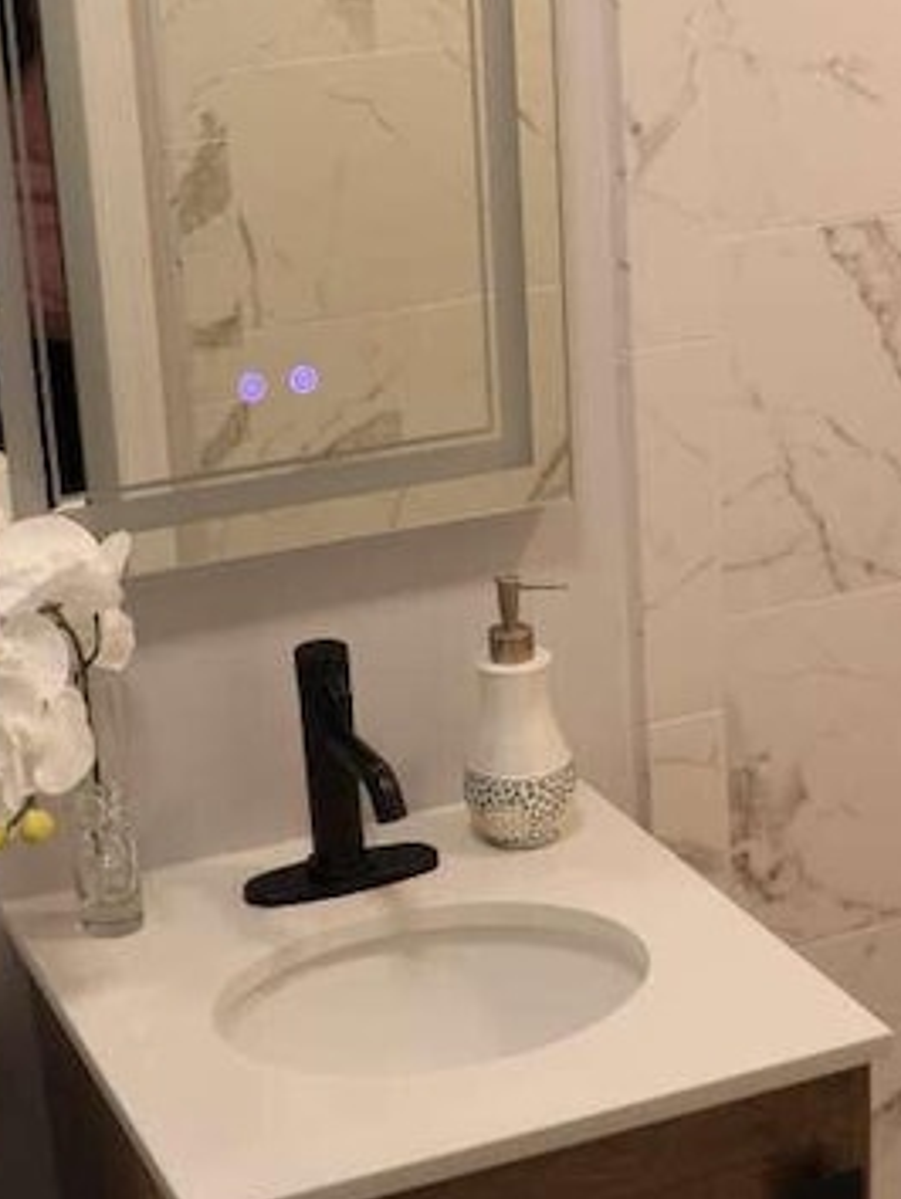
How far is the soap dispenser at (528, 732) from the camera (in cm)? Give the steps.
Edge pixels: (517, 578), (488, 848)
Physical size: about 21.1 cm
Size in the image = sqrt((517 - 488)^2 + (848 - 578)^2) = 272 px
Focal length: about 2570 px
Distance = focal length * physical size / size in the image = 2570 * 21.1 / 272 = 199.4 cm
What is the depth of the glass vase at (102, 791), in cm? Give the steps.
Edge pixels: (80, 668), (120, 936)
Physical size: about 20.2 cm
Size in the image = sqrt((120 - 80)^2 + (936 - 668)^2) = 271 px
Distance = focal length * physical size / size in the image = 2570 * 20.2 / 271 = 191.6 cm
